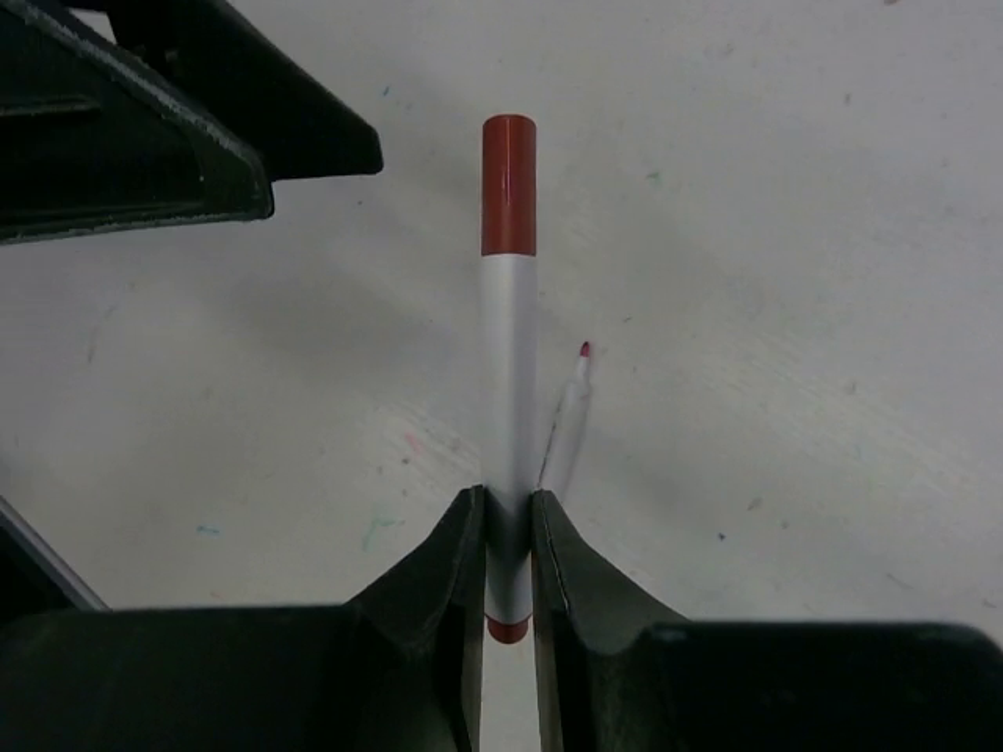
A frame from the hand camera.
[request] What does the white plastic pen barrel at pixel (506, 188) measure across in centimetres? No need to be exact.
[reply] 1
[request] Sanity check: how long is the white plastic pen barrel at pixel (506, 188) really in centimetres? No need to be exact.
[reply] 12
